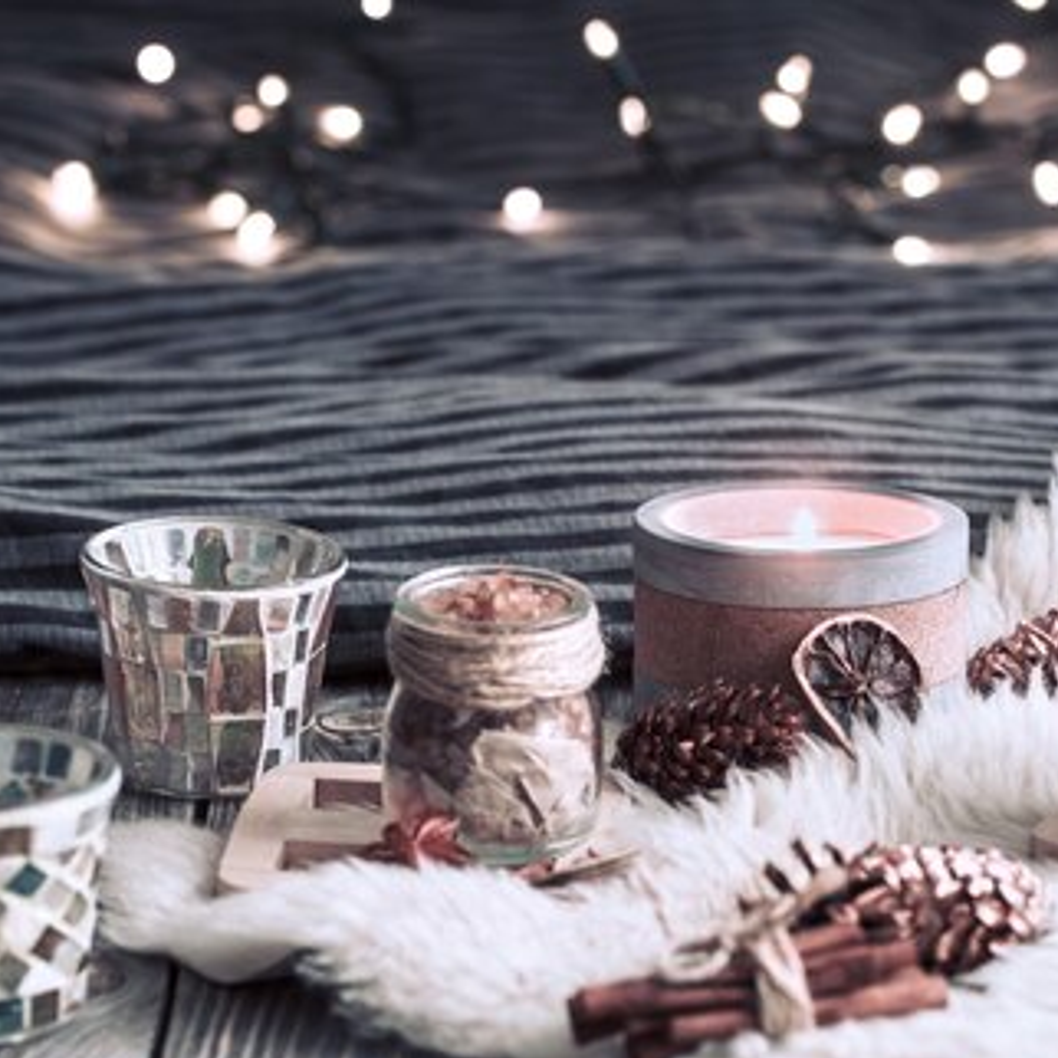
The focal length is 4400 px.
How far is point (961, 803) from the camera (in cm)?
115.7
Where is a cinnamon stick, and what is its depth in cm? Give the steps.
Position in the image: (727, 990)
Opposite edges: (570, 1016), (915, 957)
Span in pixels = sqrt((915 - 570)^2 + (1016 - 957)^2) = 350 px
True span ≈ 8.0 cm
Depth = focal length * true span / span in pixels = 4400 * 8.0 / 350 = 100.6 cm
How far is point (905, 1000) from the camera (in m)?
1.016
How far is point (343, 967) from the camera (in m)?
1.056
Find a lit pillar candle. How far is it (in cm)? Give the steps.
Position in the image: (790, 579)
Opposite edges: (635, 593), (967, 560)
Span in pixels = sqrt((967 - 635)^2 + (593 - 560)^2) = 334 px
True span ≈ 9.0 cm
Depth = focal length * true span / span in pixels = 4400 * 9.0 / 334 = 118.6 cm
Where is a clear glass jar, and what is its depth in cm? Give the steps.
Position in the image: (494, 711)
Opposite edges: (484, 566), (507, 865)
Span in pixels = sqrt((507 - 484)^2 + (865 - 566)^2) = 300 px
True span ≈ 7.5 cm
Depth = focal length * true span / span in pixels = 4400 * 7.5 / 300 = 110.0 cm
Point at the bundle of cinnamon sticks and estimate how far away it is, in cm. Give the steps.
Position in the image: (734, 993)
Opposite edges: (573, 1026), (941, 977)
Span in pixels = sqrt((941 - 573)^2 + (1026 - 977)^2) = 371 px
True span ≈ 8.5 cm
Depth = focal length * true span / span in pixels = 4400 * 8.5 / 371 = 100.8 cm
